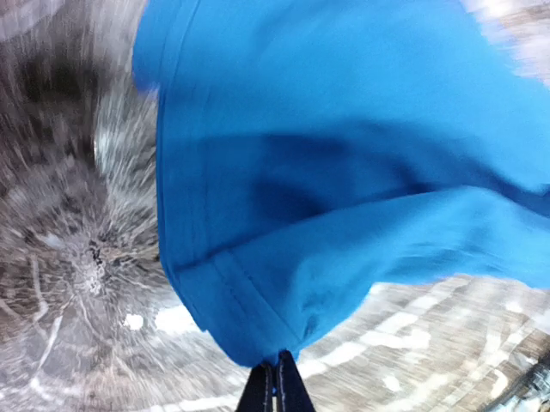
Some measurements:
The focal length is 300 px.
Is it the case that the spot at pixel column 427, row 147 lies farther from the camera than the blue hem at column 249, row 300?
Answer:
yes
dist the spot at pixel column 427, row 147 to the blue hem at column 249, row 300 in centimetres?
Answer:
12.7
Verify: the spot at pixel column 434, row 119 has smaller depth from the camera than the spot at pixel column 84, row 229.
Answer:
no
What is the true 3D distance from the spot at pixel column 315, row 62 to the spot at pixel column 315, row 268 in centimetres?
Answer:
9.5
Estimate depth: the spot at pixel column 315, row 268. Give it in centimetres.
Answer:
13.1
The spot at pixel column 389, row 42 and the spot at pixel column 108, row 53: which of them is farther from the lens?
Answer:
spot at pixel column 389, row 42
